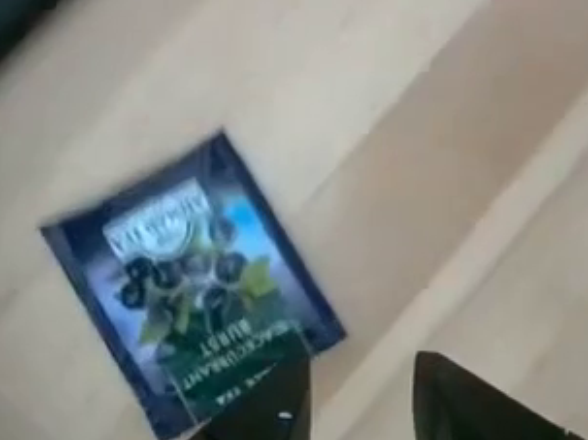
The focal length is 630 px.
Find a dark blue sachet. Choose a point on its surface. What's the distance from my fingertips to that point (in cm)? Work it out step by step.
Where the fingertips would meet: pixel (368, 381), depth ≈ 11.0 cm
Dark blue sachet: pixel (193, 282), depth ≈ 19.6 cm
Ahead = object depth - fingertip depth = 19.6 - 11.0 = 8.6 cm
Right of the fingertips ≈ -4.7 cm
Down from the fingertips ≈ -1.6 cm
Distance = sqrt(ahead^2 + right^2 + down^2) = sqrt(8.6^2 + (-4.7)^2 + (-1.6)^2) = 9.9 cm
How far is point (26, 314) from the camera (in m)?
0.192
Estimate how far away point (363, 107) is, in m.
0.209
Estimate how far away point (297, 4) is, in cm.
20.9
